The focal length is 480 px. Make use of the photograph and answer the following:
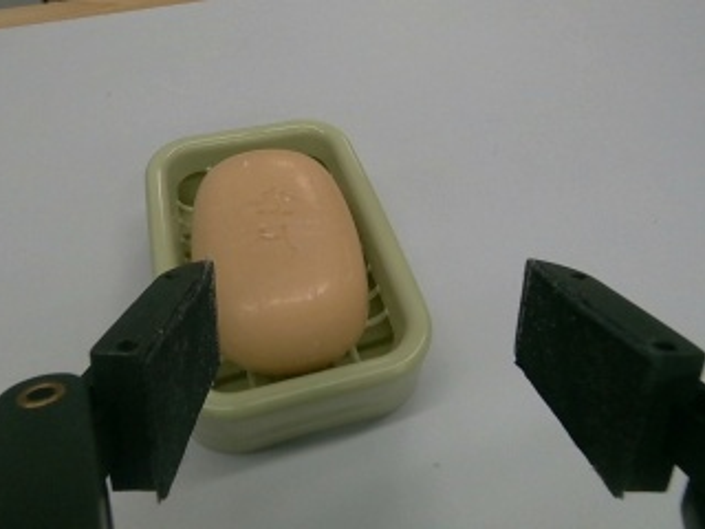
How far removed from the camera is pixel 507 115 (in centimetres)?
27.2

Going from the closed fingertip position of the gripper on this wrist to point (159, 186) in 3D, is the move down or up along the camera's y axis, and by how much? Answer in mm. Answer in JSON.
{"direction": "up", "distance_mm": 38}

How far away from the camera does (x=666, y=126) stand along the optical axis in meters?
0.277

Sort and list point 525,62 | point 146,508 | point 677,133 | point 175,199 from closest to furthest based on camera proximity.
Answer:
1. point 146,508
2. point 175,199
3. point 677,133
4. point 525,62

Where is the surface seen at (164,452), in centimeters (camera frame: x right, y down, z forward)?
(-2.8, 2.8, 6.9)

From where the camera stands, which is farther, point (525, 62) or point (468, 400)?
point (525, 62)

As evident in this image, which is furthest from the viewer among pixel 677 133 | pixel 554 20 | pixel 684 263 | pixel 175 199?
pixel 554 20

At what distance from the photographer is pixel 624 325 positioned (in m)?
0.075

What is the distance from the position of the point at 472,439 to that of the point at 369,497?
0.041 m

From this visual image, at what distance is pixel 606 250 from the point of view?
22.0 centimetres

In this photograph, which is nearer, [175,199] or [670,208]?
[175,199]

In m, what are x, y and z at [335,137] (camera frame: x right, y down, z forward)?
(-0.007, -0.053, 0.202)

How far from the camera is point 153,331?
70 millimetres

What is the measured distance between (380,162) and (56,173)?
0.520 feet

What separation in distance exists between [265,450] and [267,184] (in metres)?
0.091

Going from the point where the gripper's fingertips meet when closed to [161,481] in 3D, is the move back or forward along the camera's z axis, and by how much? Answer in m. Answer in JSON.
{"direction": "back", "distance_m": 0.045}

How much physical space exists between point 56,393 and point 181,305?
0.023m

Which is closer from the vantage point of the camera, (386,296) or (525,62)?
(386,296)

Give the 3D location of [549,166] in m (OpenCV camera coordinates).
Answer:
(0.100, -0.050, 0.251)

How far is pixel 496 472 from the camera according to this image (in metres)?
0.160

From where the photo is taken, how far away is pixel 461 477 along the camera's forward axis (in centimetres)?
15.8

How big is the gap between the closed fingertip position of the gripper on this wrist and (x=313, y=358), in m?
0.041

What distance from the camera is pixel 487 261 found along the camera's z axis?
8.33 inches

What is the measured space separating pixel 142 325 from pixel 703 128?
1.043 feet

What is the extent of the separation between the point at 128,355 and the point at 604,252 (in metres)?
0.212

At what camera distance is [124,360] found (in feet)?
0.209

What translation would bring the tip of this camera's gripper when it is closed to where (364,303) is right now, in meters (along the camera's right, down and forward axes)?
(0.002, 0.005, 0.040)
